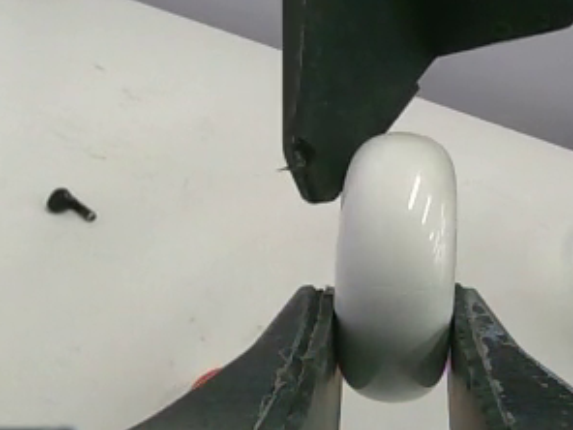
Whats the length of the white earbud
Use a full sentence.
Along its longest axis, the white earbud measures 4.6 cm.
Looking at this photo, what's the depth of the white earbud? Use a full sentence.
The camera is separated from the white earbud by 12.6 cm.
Planning a pinch grasp on the white earbud: how wide is it? Use a full sentence.
The white earbud is roughly 1.9 cm across.
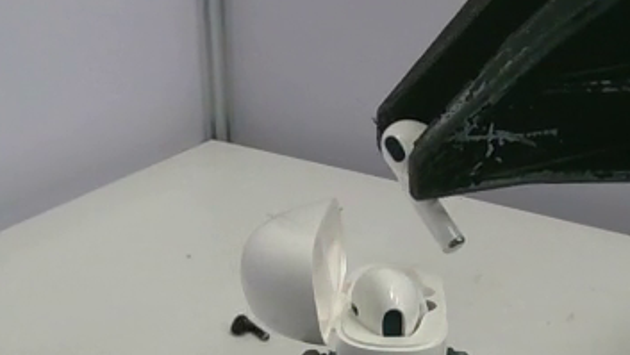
Looking at this photo, what's the depth of the white charging case? Use a full sentence.
The camera is separated from the white charging case by 12.6 cm.
